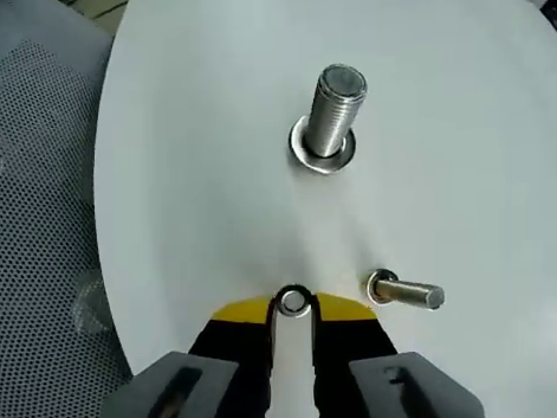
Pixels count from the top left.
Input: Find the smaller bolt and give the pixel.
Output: x=406, y=290
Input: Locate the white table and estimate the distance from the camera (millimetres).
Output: x=217, y=68, 166 mm
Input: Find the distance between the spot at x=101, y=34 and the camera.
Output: Approximately 178 mm.
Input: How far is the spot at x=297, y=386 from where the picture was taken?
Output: Estimated at 124 mm.
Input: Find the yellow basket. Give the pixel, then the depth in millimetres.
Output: I don't see a yellow basket.
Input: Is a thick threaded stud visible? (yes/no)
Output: Yes
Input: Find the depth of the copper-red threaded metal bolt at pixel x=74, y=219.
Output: This photo doesn't show any copper-red threaded metal bolt.
